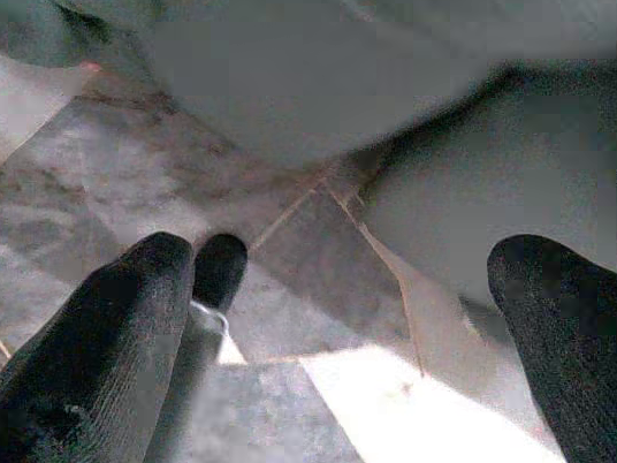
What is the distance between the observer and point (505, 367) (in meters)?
0.67

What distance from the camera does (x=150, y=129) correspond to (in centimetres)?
60.9

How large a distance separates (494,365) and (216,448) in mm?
402

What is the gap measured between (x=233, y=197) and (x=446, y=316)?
13.36 inches

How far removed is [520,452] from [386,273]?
1.071 ft

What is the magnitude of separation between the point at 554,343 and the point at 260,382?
59.3cm

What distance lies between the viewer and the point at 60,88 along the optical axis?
0.59 meters

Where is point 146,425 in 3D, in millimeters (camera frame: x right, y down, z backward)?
(-26, 31, -75)

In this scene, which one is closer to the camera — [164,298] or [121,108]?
[164,298]

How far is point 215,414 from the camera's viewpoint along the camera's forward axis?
62.5 cm

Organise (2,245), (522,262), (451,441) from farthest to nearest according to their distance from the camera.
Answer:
(451,441)
(2,245)
(522,262)

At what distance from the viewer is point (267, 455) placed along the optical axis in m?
0.63

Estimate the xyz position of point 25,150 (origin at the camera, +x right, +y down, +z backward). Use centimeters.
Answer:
(-36.4, -10.4, -59.1)

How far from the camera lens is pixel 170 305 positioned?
0.09m

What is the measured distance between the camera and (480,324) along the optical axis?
64.5 cm

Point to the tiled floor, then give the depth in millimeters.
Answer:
(315, 236), 639 millimeters

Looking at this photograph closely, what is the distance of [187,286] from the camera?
9.9cm

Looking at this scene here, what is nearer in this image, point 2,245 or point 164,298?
point 164,298
